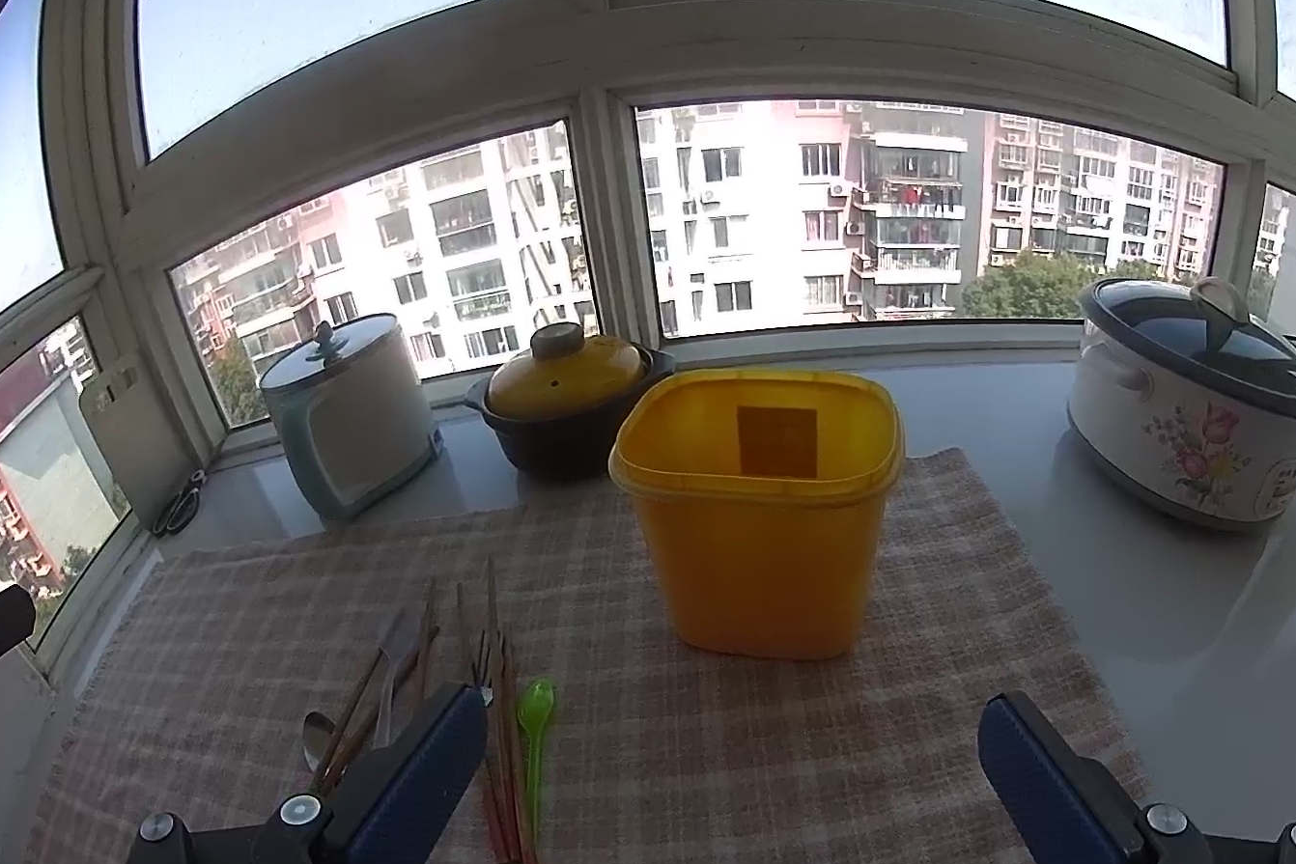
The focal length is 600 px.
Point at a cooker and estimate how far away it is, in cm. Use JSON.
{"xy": [1197, 413], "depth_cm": 33.9}
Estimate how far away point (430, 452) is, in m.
0.570
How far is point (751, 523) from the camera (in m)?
0.273
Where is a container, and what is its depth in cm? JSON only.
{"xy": [763, 539], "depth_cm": 27.9}
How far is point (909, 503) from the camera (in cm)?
45.9
